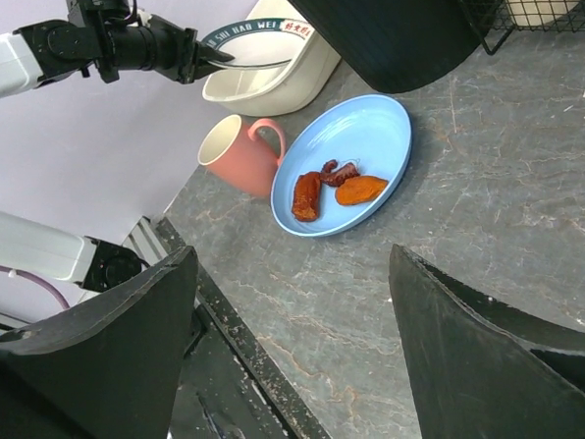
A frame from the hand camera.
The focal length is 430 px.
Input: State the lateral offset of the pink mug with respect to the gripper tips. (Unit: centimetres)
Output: 7.6 to the left
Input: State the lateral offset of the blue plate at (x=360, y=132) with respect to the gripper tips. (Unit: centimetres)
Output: 8.2 to the right
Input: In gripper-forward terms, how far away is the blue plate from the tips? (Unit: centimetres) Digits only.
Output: 32.9
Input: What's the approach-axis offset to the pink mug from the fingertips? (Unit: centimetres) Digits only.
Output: 30.9
